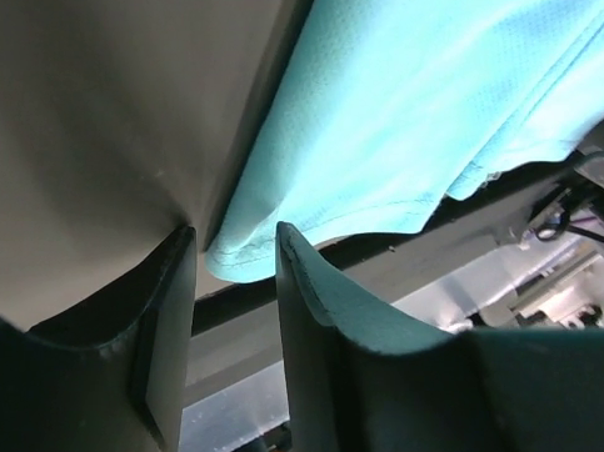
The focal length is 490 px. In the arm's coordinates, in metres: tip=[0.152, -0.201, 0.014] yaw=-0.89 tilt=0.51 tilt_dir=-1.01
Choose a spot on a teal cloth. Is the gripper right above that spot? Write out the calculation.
Teal cloth: at (458, 58)
Spot straight below the gripper: (233, 234)
Gap right in the picture ≈ 0.074 m
Gap up in the picture ≈ 0.038 m
Picture right, in the arm's axes = (cos(yaw), sin(yaw)) = (cos(-0.89), sin(-0.89)) = (0.629, -0.777)
Picture up, in the arm's axes = (-sin(yaw), cos(yaw)) = (0.777, 0.629)
Move = gap right × picture right + gap up × picture up = 0.074 × (0.629, -0.777) + 0.038 × (0.777, 0.629) = (0.076, -0.034) m
Goal = tip + move = (0.152, -0.201) + (0.076, -0.034) = (0.228, -0.235) m
Length of the move = √(0.076² + (-0.034)²) = 0.083 m
Lined up (within 0.02 m)? 0.083 ≥ 0.02, so no
